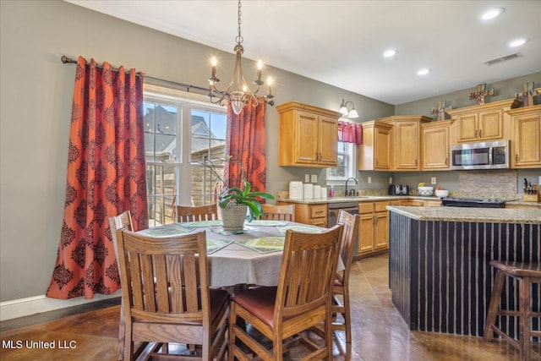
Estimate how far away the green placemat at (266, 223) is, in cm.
241.1
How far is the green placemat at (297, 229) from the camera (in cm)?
215.0
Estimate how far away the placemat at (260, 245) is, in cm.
166.2
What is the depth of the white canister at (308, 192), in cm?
401.6
